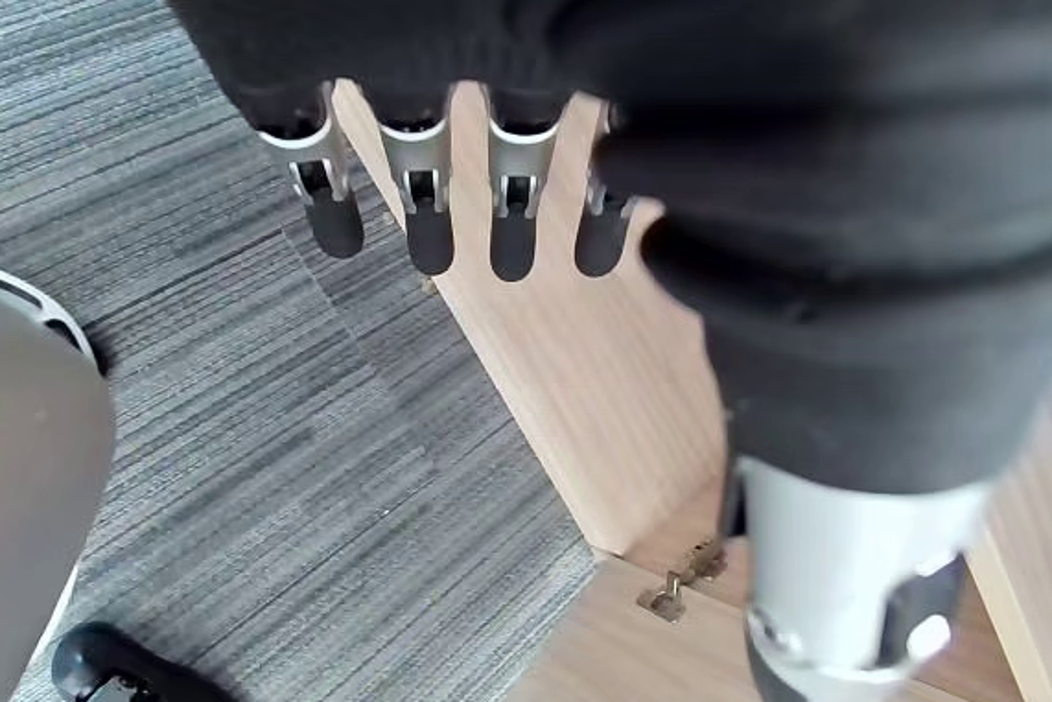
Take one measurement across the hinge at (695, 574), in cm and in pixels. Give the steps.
Physical size: about 9.7 cm
Edge pixels: (654, 612), (723, 549)
Size in pixels = sqrt((723 - 654)^2 + (612 - 549)^2) = 93 px
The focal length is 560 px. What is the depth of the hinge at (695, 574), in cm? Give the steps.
Distance = focal length * physical size / size in pixels = 560 * 9.7 / 93 = 58.4 cm
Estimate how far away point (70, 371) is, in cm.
20.3
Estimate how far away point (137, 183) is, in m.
0.543
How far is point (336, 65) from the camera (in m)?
0.067
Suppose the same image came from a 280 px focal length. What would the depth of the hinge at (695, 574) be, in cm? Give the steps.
Distance = focal length * physical size / size in pixels = 280 * 9.7 / 93 = 29.2 cm
